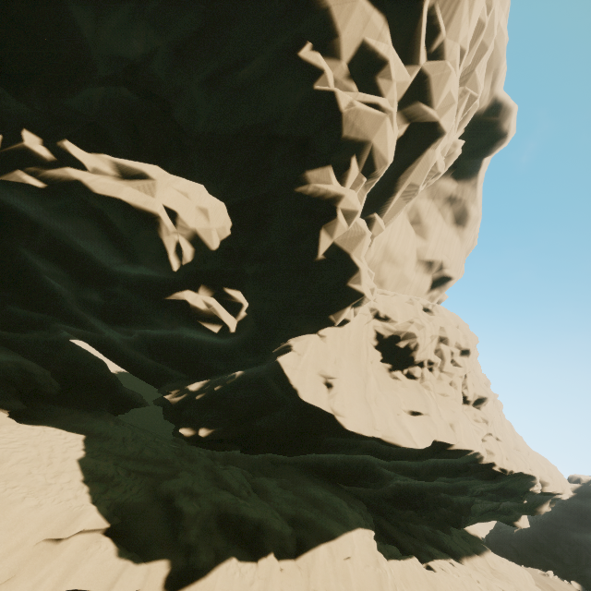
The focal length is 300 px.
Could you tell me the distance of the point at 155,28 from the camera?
1185cm

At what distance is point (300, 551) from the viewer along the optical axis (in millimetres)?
11430

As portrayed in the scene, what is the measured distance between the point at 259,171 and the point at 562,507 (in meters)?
78.2

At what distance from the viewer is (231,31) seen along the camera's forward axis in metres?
11.7

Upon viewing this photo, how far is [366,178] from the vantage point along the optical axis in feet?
47.3

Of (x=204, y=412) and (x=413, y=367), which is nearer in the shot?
(x=204, y=412)

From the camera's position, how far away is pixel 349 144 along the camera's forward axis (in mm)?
12844

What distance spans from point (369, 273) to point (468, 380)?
7.91m

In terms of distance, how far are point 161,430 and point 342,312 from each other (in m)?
48.3

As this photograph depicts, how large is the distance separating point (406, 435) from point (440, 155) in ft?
53.2

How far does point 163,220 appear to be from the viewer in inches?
380

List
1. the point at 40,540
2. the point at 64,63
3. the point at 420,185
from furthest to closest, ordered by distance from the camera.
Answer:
the point at 420,185
the point at 64,63
the point at 40,540

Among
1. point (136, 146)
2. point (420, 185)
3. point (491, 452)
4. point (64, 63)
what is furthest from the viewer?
point (420, 185)

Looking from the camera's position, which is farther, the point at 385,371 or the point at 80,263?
the point at 385,371

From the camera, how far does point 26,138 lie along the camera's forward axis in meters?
10.1

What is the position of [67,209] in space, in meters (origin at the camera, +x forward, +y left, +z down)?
(10.05, 7.75, -2.94)

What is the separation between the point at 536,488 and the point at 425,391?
1281cm

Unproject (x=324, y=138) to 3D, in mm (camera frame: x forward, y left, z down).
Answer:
(12531, -1234, -6677)

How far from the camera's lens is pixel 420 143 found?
1569 cm

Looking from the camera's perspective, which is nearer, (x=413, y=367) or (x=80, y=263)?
(x=80, y=263)

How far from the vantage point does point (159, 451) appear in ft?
47.5

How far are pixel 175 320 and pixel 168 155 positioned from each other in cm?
697

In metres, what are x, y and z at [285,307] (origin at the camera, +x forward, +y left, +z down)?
(15.09, 0.50, 0.64)
